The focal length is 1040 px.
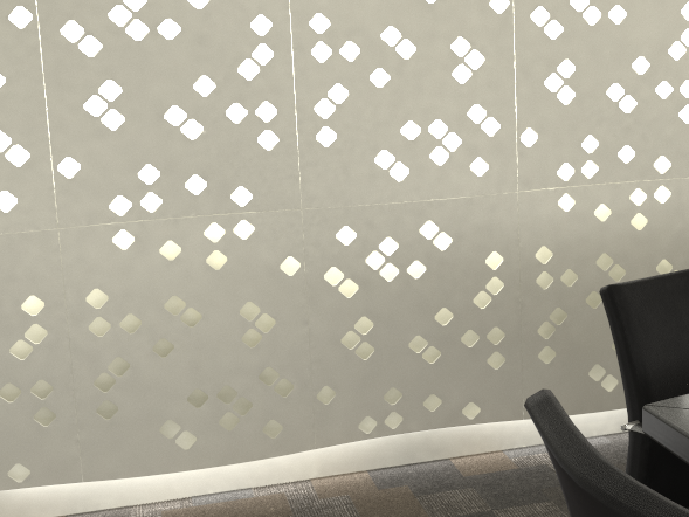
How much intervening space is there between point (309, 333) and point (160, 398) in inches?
16.1

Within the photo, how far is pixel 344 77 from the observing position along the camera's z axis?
2.65 m

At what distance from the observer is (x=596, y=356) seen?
2926mm

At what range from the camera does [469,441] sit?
2968mm

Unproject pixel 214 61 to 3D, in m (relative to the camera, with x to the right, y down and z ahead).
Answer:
(-0.32, -0.49, 2.57)

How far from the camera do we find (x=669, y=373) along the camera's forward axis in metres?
1.69

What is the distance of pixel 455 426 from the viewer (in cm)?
291

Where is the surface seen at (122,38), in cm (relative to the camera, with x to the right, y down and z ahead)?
(-53, -53, 251)

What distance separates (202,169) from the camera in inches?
103

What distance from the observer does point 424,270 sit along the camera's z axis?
285 centimetres

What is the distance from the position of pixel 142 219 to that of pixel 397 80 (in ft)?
2.42

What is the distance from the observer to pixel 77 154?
2.55m

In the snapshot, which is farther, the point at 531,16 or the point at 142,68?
the point at 531,16

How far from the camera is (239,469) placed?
9.31ft

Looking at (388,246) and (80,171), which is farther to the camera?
(388,246)

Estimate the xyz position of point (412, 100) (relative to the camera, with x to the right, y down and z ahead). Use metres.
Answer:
(0.18, -0.41, 2.69)

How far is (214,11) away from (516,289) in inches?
43.1

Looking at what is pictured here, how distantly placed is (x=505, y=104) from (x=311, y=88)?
53 cm

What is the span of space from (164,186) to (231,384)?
1.76ft

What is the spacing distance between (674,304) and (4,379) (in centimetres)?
166

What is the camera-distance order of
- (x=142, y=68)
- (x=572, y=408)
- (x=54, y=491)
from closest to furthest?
1. (x=142, y=68)
2. (x=54, y=491)
3. (x=572, y=408)

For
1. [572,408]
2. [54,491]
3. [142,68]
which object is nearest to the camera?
[142,68]

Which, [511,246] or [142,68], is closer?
[142,68]
